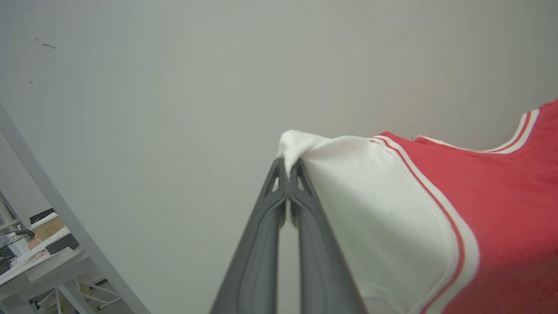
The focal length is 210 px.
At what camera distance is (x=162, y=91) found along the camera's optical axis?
28.2 centimetres

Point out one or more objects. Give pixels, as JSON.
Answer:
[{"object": "red jersey T-shirt", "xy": [505, 209]}]

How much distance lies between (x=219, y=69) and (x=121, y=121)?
15.4 cm

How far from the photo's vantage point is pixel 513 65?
0.295m

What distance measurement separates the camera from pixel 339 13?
297 millimetres

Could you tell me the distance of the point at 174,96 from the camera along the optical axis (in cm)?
28.8

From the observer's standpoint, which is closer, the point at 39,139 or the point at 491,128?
the point at 39,139

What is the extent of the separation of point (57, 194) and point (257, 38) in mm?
343

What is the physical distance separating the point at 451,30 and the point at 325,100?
0.680 ft

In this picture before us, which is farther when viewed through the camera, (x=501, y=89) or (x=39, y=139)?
(x=501, y=89)

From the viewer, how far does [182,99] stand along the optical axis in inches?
11.61

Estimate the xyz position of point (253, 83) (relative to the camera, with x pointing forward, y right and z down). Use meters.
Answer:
(0.288, -0.033, -0.091)

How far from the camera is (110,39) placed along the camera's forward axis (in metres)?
0.269

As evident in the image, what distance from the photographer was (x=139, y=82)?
276 millimetres

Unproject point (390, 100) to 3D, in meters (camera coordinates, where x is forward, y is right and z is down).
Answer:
(0.303, 0.161, -0.072)

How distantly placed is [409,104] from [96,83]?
1.423 feet

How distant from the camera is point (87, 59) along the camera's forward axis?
10.79 inches
